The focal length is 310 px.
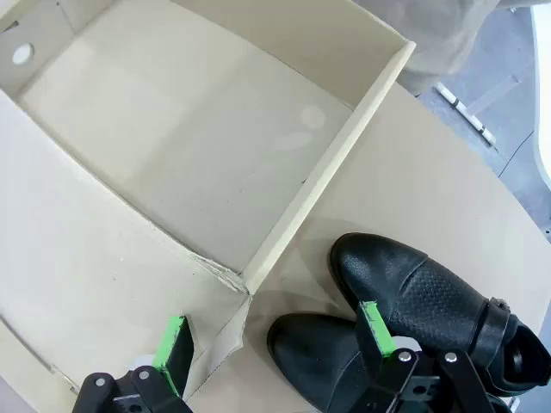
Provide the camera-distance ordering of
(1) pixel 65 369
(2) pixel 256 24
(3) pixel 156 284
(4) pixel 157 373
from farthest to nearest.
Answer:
(2) pixel 256 24 > (1) pixel 65 369 > (3) pixel 156 284 > (4) pixel 157 373

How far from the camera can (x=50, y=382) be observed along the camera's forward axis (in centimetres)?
21.1

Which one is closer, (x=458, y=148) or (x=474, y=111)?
(x=458, y=148)

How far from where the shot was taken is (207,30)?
301mm

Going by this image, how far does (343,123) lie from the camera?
0.999 ft

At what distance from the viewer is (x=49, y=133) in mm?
253

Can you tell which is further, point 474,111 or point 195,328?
point 474,111

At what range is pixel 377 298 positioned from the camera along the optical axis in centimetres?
23.2

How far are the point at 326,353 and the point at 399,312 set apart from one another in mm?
65

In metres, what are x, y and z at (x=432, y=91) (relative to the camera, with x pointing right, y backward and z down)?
(0.852, -1.449, -0.669)

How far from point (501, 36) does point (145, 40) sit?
2.762 m

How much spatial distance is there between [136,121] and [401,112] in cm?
28.2

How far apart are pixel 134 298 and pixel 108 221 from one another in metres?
0.042

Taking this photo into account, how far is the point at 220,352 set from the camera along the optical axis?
0.442ft

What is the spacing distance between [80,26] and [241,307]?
36.1cm

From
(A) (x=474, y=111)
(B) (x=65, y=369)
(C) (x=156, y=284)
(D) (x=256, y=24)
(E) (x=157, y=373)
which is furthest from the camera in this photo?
(A) (x=474, y=111)

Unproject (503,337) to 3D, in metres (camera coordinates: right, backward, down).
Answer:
(0.183, -0.189, 0.098)

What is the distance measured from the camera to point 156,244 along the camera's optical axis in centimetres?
14.3

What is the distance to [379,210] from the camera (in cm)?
29.5

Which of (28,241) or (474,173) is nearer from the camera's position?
(28,241)

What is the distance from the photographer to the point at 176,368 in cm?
10.7

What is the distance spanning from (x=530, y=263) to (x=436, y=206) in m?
0.196

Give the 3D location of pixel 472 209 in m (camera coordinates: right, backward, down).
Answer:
(0.232, -0.317, -0.007)
